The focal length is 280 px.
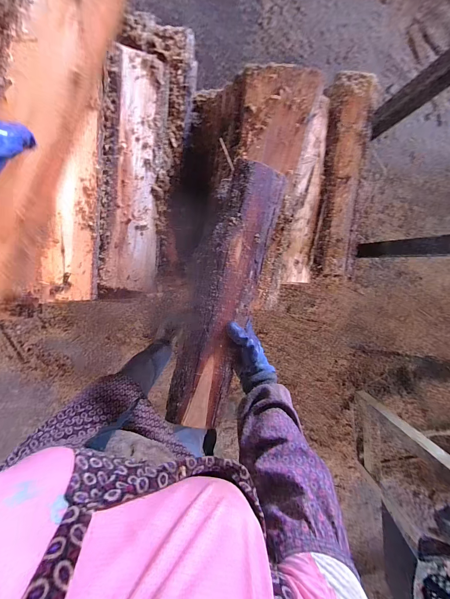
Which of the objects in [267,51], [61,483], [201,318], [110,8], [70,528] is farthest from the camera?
[267,51]

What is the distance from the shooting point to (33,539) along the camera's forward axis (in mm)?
174

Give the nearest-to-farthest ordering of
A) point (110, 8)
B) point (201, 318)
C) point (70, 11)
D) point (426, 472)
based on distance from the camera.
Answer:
point (70, 11) → point (110, 8) → point (201, 318) → point (426, 472)

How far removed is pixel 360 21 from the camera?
114.7 centimetres

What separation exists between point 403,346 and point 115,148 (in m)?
1.511

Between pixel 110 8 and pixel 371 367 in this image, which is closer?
pixel 110 8

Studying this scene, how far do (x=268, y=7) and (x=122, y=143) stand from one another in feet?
3.518

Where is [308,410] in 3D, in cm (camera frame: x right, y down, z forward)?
(42.1, 56.2, 139.7)

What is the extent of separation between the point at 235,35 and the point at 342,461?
2.028m

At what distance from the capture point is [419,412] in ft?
4.945

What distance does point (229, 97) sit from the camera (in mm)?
568

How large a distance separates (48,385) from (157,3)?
1.578m

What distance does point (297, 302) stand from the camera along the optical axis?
126.9 centimetres

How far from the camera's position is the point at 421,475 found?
1.641 metres

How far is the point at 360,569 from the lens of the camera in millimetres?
1603

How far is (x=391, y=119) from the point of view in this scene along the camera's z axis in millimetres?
765

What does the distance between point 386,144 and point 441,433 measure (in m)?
1.515

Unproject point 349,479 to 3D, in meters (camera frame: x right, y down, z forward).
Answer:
(0.692, 0.997, 1.532)

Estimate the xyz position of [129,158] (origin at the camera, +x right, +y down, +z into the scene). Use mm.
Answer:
(-190, -281, 549)

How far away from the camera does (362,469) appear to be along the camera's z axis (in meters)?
1.474

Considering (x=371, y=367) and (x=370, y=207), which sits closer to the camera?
(x=370, y=207)

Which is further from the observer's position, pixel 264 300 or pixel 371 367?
pixel 371 367

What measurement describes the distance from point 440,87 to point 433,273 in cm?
95.3
